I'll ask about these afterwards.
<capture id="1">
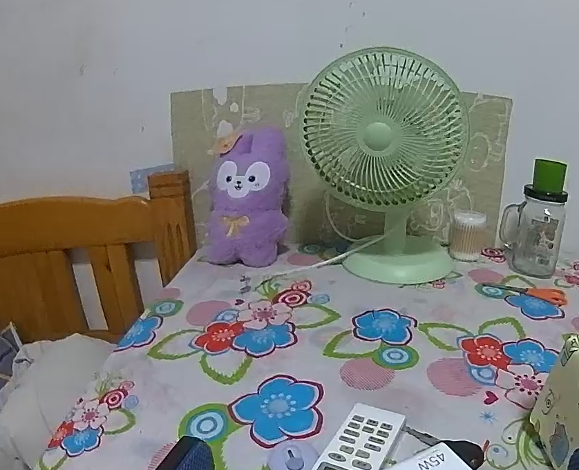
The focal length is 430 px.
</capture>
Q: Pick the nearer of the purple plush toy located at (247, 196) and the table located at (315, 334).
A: Looks like the table.
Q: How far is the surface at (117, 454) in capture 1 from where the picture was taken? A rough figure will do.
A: 307 mm.
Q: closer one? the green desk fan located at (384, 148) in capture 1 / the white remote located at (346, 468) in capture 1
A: The white remote is in front.
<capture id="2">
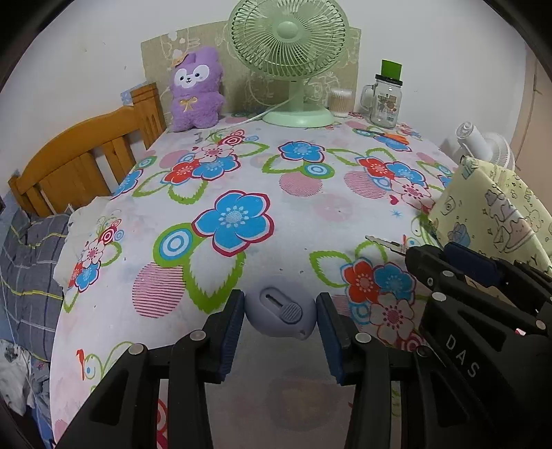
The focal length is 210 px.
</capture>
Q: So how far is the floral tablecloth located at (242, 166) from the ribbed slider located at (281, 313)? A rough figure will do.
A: Around 236 mm, point to point.
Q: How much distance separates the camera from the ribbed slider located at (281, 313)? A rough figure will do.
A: Around 112 mm.
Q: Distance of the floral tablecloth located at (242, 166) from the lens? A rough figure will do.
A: 289 mm from the camera.
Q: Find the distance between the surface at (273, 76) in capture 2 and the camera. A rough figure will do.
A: It's roughly 312 mm from the lens.
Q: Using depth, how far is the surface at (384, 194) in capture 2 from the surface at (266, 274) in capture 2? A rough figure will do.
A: Somewhere around 185 mm.
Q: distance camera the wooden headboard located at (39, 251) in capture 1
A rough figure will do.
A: Looks like 811 mm.
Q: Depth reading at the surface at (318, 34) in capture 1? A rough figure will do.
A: About 668 mm from the camera.
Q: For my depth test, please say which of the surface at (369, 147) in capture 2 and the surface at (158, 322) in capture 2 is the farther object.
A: The farther one is the surface at (369, 147) in capture 2.
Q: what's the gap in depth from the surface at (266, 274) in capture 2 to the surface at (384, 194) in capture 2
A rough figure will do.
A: That's about 72 mm.
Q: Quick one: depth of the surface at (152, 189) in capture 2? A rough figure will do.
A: 263 mm or so.
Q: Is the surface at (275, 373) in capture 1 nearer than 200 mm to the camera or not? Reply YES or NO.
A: NO
